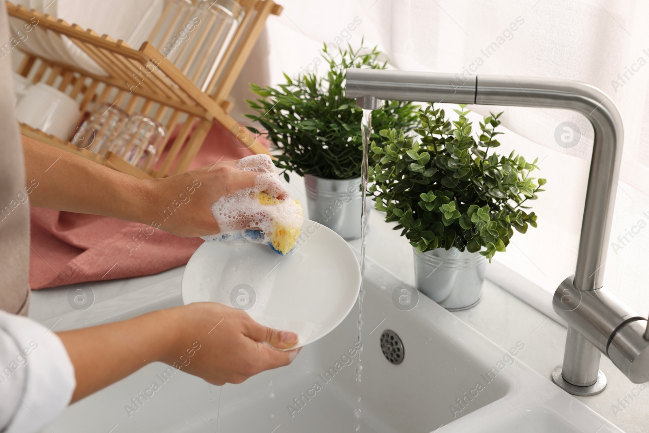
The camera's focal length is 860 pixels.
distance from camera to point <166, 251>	110.3 centimeters.
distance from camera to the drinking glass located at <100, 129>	133.0 centimeters.
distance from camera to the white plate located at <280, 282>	90.8 centimeters.
